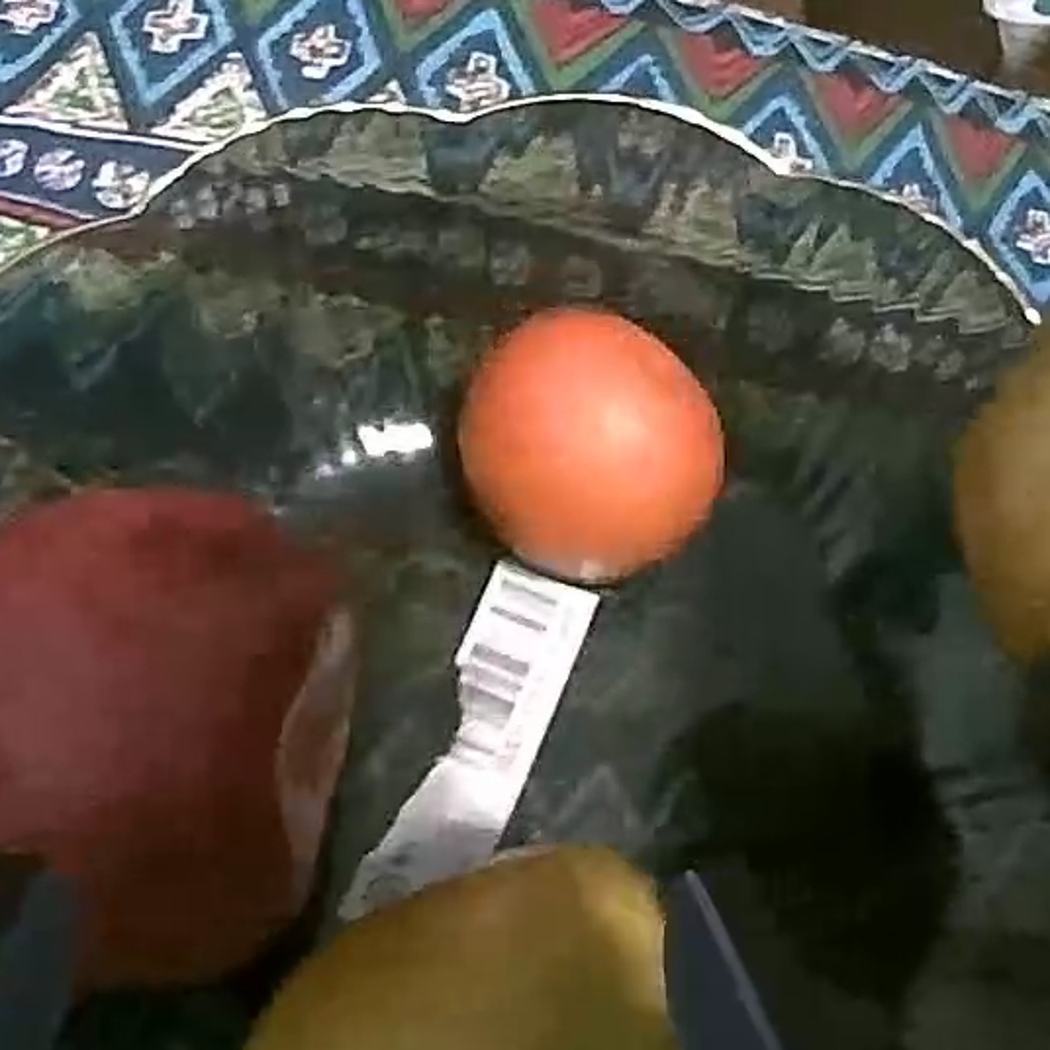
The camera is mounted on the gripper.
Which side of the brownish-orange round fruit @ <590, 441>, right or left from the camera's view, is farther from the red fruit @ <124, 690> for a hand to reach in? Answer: Right.
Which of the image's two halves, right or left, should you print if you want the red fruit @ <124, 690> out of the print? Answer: Right.
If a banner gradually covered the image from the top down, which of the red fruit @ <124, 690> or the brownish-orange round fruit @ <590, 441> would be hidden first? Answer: The brownish-orange round fruit.
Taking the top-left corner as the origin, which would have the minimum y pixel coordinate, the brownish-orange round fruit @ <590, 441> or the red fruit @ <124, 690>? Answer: The brownish-orange round fruit.
